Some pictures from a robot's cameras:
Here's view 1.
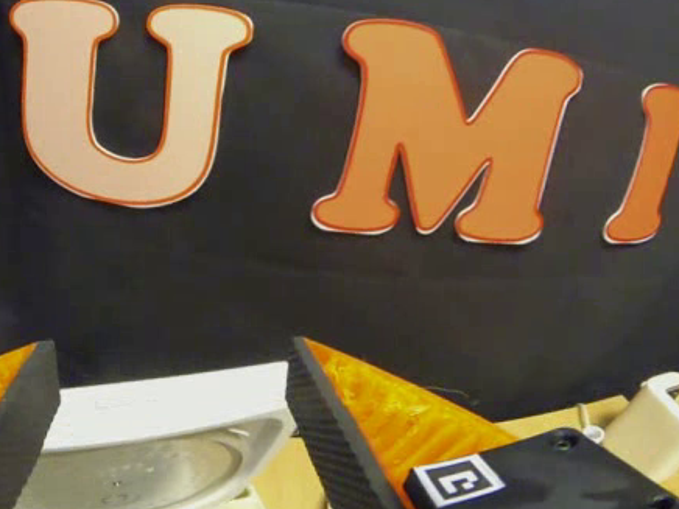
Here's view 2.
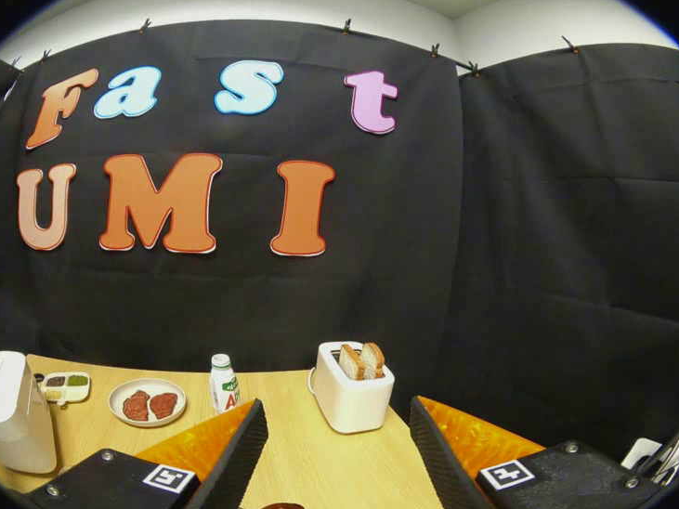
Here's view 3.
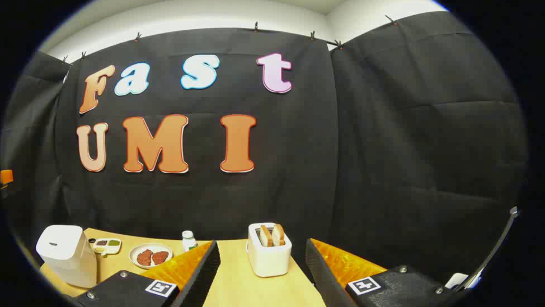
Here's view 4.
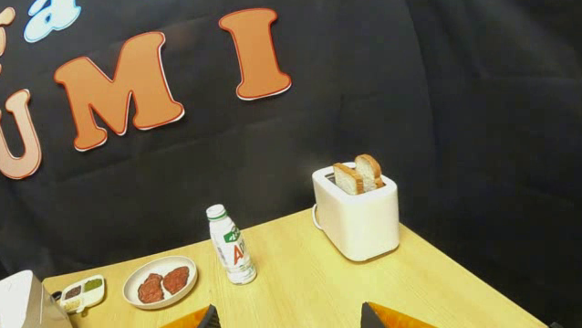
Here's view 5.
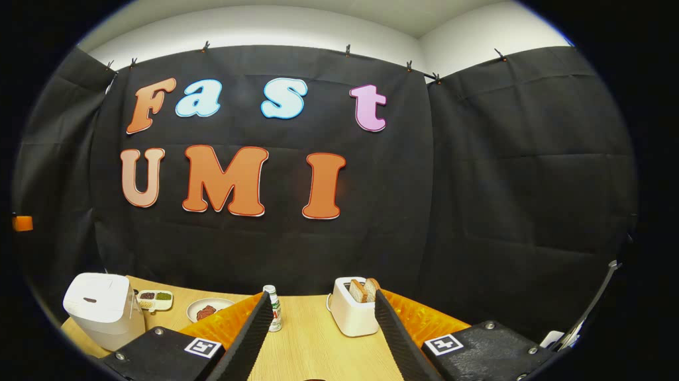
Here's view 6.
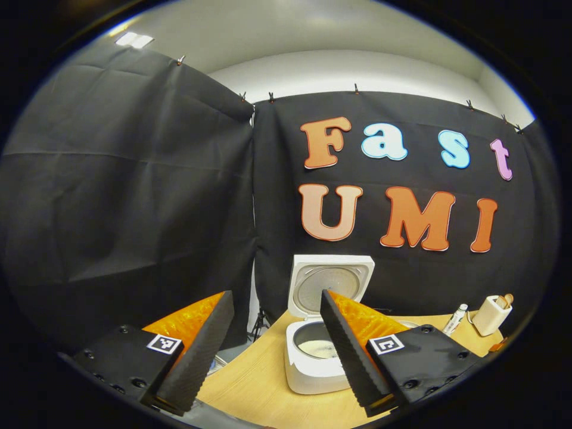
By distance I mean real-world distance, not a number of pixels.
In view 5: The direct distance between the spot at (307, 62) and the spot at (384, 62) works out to 43 cm.
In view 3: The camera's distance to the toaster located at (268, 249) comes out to 46 cm.
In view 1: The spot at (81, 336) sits 67 cm from the camera.
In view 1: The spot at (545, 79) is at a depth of 59 cm.
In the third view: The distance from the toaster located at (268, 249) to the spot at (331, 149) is 68 cm.
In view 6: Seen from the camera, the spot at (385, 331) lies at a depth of 8 cm.
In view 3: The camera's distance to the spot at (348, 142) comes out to 90 cm.
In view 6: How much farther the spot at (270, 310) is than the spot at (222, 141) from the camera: 25 cm.
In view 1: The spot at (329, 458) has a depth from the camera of 12 cm.
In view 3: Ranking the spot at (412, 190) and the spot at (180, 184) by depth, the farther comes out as the spot at (180, 184).
